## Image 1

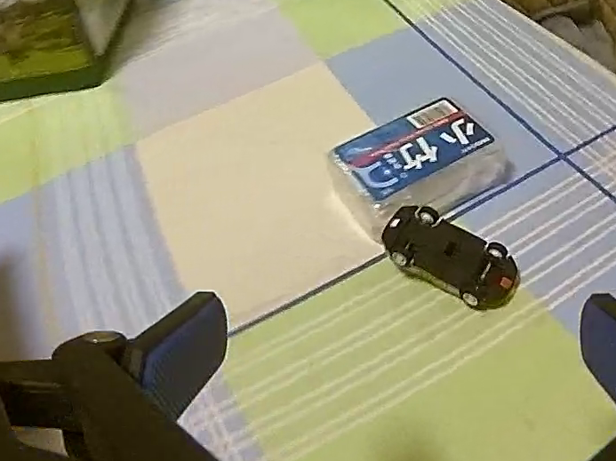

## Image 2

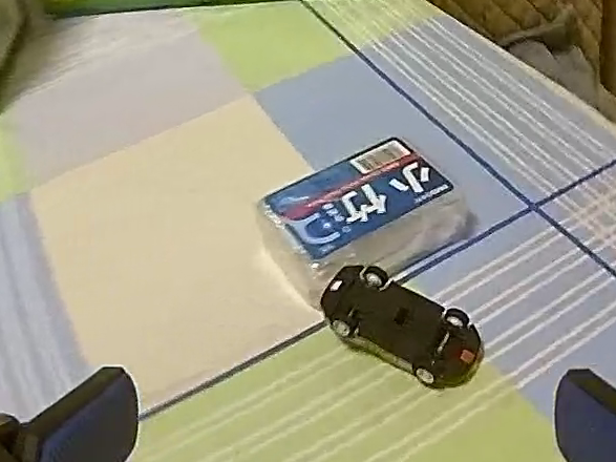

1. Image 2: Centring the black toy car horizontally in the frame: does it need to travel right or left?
left
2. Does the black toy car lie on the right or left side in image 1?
right
